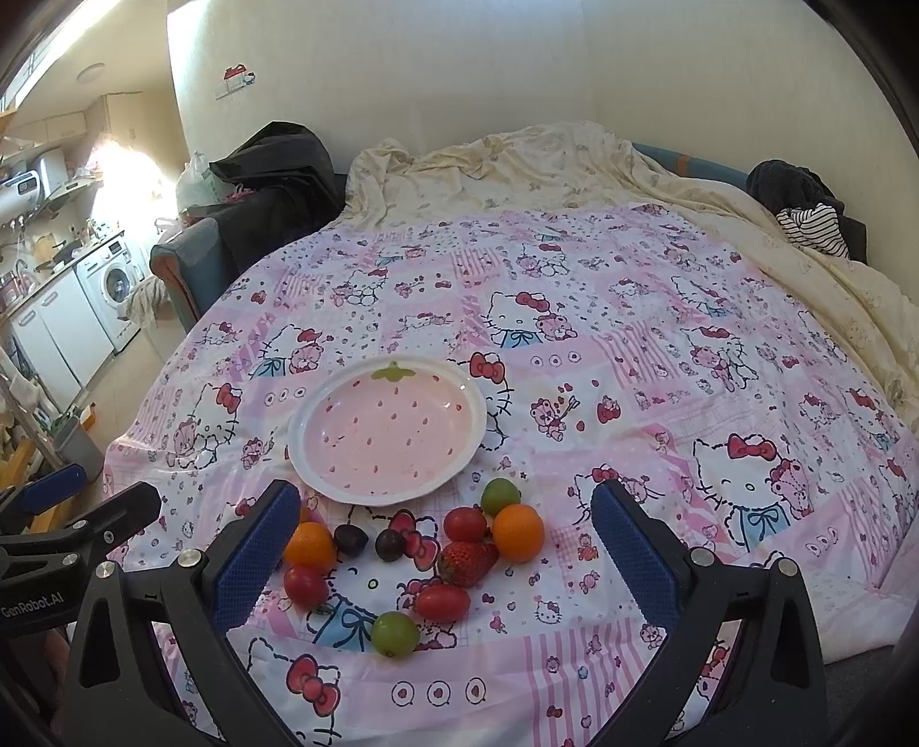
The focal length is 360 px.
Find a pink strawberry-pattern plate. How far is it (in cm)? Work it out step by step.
Location: (390, 426)
Opposite edges: (290, 457), (484, 402)
Apparent size = √((484 − 290)² + (457 − 402)²) = 202 px
Physical size ≈ 20.0 cm
Depth = focal length × physical size / apparent size = 360 × 20.0 / 202 = 35.6 cm
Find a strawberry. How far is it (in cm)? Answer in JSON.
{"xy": [464, 563], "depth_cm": 21.5}
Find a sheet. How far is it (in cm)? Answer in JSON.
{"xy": [624, 341], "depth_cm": 38.7}
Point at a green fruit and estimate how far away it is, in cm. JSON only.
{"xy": [394, 634], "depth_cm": 18.1}
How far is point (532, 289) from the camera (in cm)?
52.1
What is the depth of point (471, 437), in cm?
32.6
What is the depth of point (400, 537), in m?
0.26
